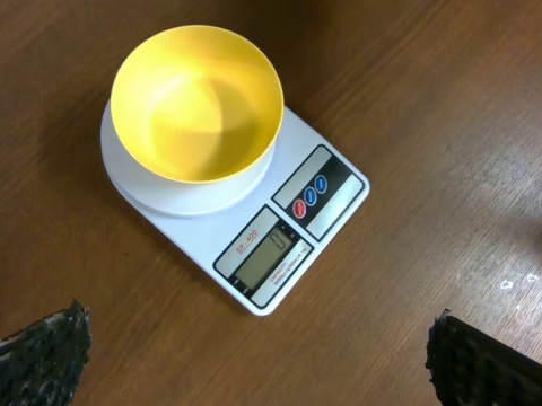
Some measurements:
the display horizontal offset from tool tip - right 0.4 inches
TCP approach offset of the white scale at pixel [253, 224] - 7.7 inches
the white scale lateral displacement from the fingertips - left 0.4 inches
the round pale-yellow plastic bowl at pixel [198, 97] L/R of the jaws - left
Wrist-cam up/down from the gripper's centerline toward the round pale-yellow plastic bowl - up
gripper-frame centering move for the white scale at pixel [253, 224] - left 0.4 inches, down 3.1 inches
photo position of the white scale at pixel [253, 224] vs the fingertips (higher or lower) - higher
